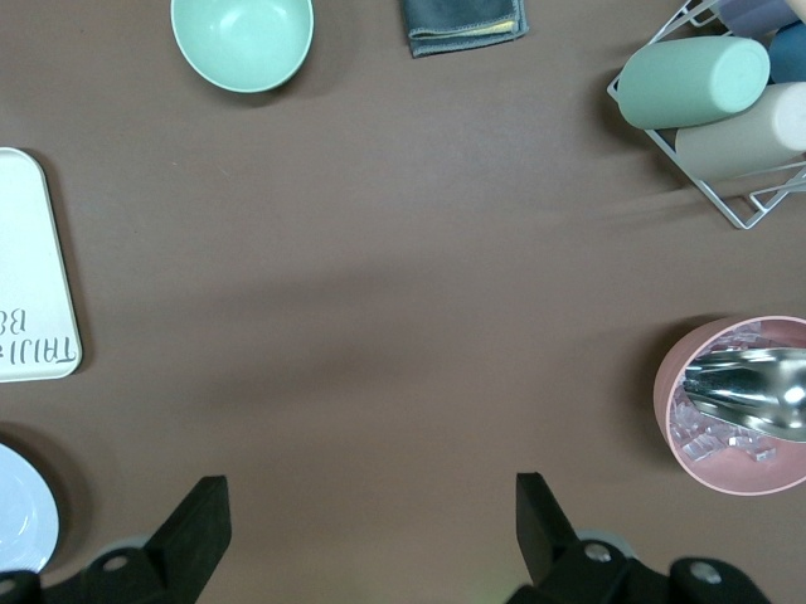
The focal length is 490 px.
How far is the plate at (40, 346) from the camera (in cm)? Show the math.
Real size ≈ 24.7 cm
Edges: (40, 169), (40, 379)
Size in the image = 379 - 169 = 210 px
Depth = focal length · real size / size in the image = 490 · 24.7 / 210 = 57.6 cm
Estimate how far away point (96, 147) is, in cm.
53.3
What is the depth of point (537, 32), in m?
0.509
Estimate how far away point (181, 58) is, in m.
0.515
